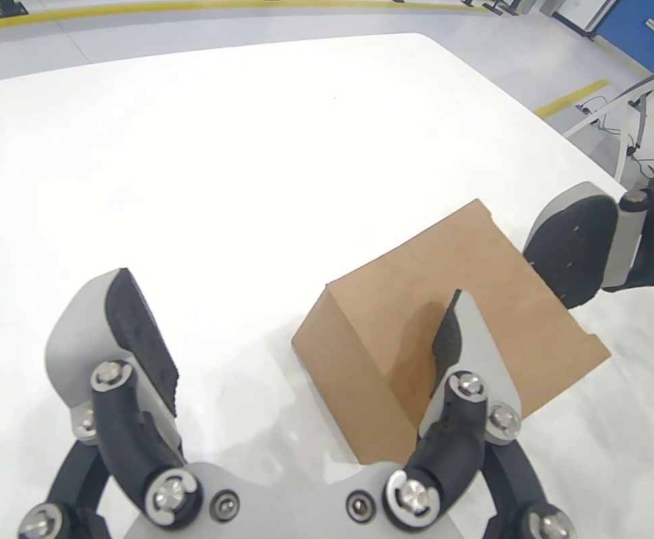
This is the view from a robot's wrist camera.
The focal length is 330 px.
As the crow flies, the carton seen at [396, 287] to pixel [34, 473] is 18.3 cm.
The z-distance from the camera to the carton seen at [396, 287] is 14.0 cm.
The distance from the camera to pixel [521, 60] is 311.0 cm.
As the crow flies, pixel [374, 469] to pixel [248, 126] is 31.6 cm.
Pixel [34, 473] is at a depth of 12.5 cm.
